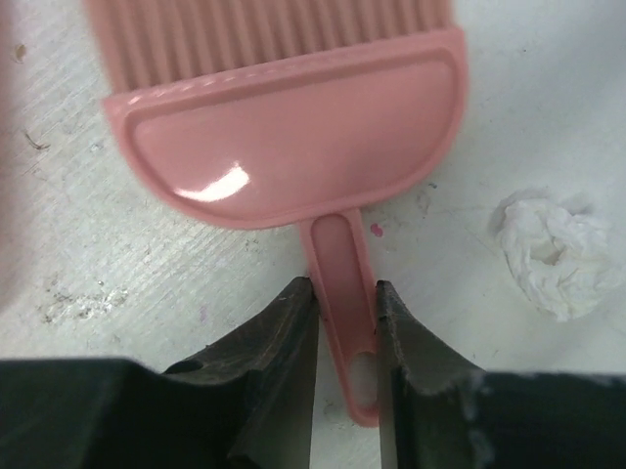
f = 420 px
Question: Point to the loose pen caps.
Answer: loose pen caps not visible

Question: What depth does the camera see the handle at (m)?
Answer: about 0.151 meters

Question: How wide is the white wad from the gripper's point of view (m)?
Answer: about 0.043 meters

